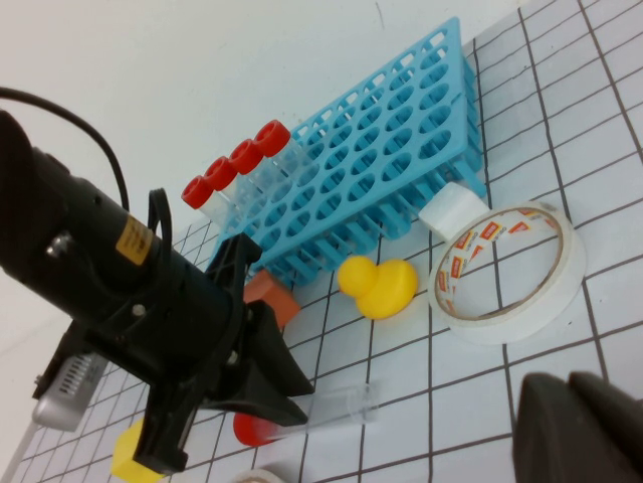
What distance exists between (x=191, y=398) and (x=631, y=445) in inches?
9.94

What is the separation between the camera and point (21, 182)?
0.853 ft

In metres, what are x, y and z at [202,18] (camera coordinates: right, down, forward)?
(-0.112, -0.232, 0.611)

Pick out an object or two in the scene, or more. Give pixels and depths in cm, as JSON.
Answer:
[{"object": "yellow duck", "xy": [379, 284], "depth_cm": 40.8}]

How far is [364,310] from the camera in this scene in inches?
16.41

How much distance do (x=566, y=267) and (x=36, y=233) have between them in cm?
26.2

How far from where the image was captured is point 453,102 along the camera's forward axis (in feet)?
1.44

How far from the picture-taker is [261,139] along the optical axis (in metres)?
0.52

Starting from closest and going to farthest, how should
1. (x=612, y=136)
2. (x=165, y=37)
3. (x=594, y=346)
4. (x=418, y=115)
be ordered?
1. (x=594, y=346)
2. (x=612, y=136)
3. (x=418, y=115)
4. (x=165, y=37)

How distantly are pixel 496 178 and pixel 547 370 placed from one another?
0.17 metres

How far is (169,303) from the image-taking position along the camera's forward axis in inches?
12.14

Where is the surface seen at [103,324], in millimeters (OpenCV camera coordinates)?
(-103, 36, 298)

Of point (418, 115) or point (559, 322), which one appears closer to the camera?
point (559, 322)

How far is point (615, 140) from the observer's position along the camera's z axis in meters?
0.38

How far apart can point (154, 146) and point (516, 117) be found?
445 millimetres

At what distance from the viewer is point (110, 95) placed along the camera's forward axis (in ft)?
2.28

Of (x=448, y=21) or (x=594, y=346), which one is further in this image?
(x=448, y=21)

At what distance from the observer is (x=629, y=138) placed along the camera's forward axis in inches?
14.71
